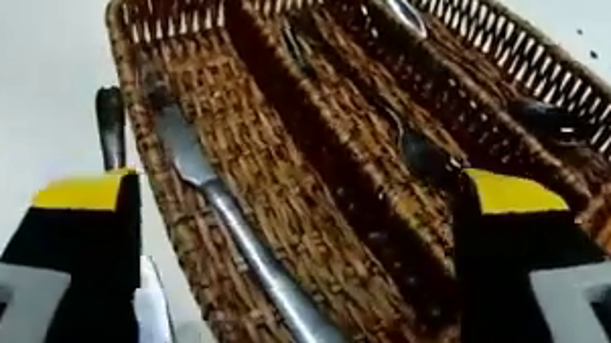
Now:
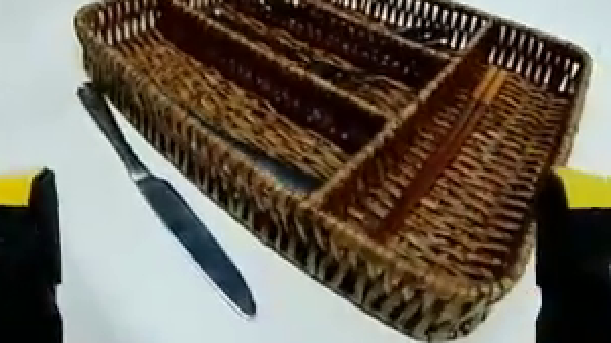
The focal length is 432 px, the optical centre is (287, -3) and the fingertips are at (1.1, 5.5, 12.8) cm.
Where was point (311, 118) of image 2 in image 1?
[372, 237]
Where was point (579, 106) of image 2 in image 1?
out of view
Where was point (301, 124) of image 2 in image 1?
[359, 236]
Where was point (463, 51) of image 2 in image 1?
out of view
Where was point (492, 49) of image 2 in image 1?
out of view
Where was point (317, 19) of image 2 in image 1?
[430, 71]
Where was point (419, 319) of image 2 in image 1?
out of view
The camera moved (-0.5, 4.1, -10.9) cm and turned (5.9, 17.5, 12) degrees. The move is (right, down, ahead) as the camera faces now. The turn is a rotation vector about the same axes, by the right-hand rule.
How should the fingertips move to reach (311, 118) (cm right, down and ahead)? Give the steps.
In image 1: (372, 237)
Lens distortion: too large to triangulate
Depth by eye ≈ 27.5 cm
Right of the camera ≈ 1.6 cm
Down from the camera ≈ 8.0 cm
Offset = (right, down, depth) − fingertips = (1.6, 8.0, 27.5) − (1.1, 5.5, 12.8) = (0.5, 2.5, 14.7) cm
Between the fingers? no
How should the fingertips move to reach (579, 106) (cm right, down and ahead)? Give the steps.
In image 1: out of view, so can't triangulate
Depth by eye ≈ 22.1 cm
Right of the camera ≈ 18.5 cm
Down from the camera ≈ 7.0 cm
Offset = (right, down, depth) − fingertips = (18.5, 7.0, 22.1) − (1.1, 5.5, 12.8) = (17.4, 1.5, 9.3) cm
Between the fingers? no
